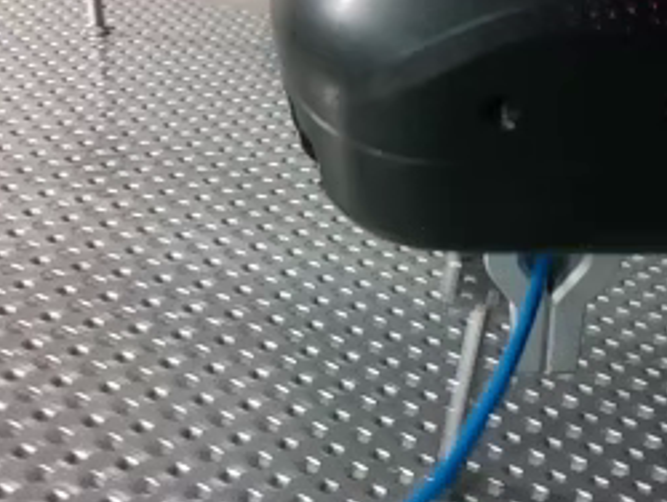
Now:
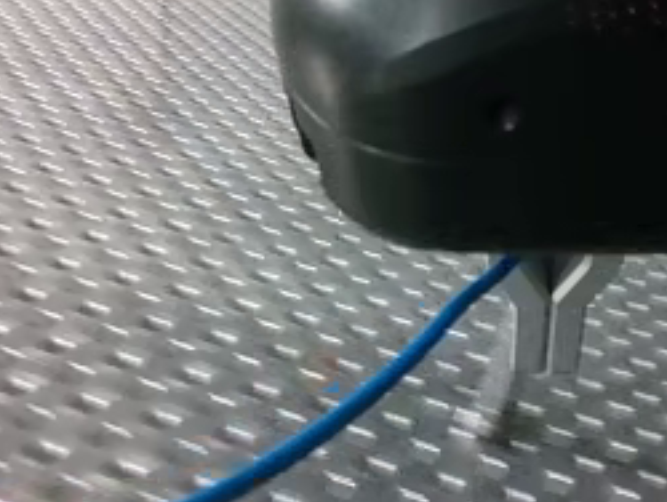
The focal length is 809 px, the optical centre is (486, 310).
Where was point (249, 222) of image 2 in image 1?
[239, 323]
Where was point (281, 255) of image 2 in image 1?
[268, 351]
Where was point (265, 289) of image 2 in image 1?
[262, 387]
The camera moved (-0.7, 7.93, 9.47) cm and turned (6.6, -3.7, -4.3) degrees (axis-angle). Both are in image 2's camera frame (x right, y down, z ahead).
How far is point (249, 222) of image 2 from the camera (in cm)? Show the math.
Match in image 1: (239, 323)
Lens distortion: small
With the camera's turn undone = (239, 323) rotated by (-6.6, 3.7, 4.3) degrees = (290, 399)
Disparity in y = 399 - 222 = 177 px
Pixels from centre = 399 - 310 = 89 px
Depth = (focal length * move down - pixels from centre * move ahead) / disparity = (809 * 7.93 - 89 * 9.47) / 177 = (6415.37 - 842.83) / 177 = 5572.54 / 177 = 31.5 cm
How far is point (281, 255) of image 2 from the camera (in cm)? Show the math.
Match in image 1: (268, 351)
Lens distortion: small
With the camera's turn undone = (268, 351) rotated by (-6.6, 3.7, 4.3) degrees = (315, 429)
Disparity in y = 429 - 255 = 174 px
Pixels from centre = 429 - 310 = 119 px
Depth = (focal length * move down - pixels from centre * move ahead) / disparity = (809 * 7.93 - 119 * 9.47) / 174 = (6415.37 - 1126.93) / 174 = 5288.44 / 174 = 30.4 cm
